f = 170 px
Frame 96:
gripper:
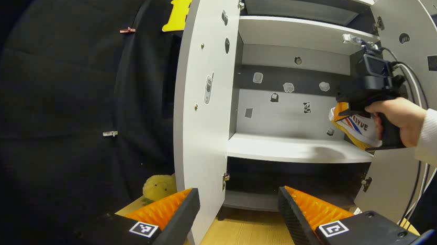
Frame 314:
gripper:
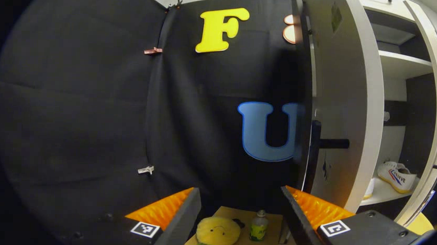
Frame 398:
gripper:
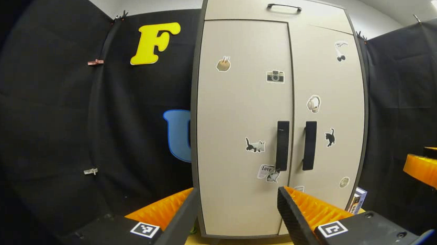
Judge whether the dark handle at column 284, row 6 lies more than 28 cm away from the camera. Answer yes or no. Yes
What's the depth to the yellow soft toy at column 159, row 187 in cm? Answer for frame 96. From where the picture was taken, the yellow soft toy at column 159, row 187 is about 63.4 cm away.
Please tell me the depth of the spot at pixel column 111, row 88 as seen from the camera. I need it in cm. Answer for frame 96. The camera depth at the spot at pixel column 111, row 88 is 82.4 cm.
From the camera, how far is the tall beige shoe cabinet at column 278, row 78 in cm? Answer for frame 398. The camera depth at the tall beige shoe cabinet at column 278, row 78 is 40.5 cm.
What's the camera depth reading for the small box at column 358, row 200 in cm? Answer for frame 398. From the lens, the small box at column 358, row 200 is about 40.5 cm away.
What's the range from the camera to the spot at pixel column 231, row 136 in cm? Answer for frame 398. In camera coordinates, the spot at pixel column 231, row 136 has a depth of 42.2 cm.
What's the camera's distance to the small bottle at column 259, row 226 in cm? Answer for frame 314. From where the picture was taken, the small bottle at column 259, row 226 is about 52.5 cm away.
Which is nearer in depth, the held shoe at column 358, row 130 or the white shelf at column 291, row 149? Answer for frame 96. Looking at the held shoe at column 358, row 130 and the white shelf at column 291, row 149, what sits nearer the lens is the held shoe.
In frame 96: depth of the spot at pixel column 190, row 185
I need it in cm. Measured from the camera, the spot at pixel column 190, row 185 is 24.2 cm away.
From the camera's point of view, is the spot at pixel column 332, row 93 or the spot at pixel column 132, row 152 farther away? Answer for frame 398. Of the two, the spot at pixel column 132, row 152 and the spot at pixel column 332, row 93, the farther is the spot at pixel column 132, row 152.
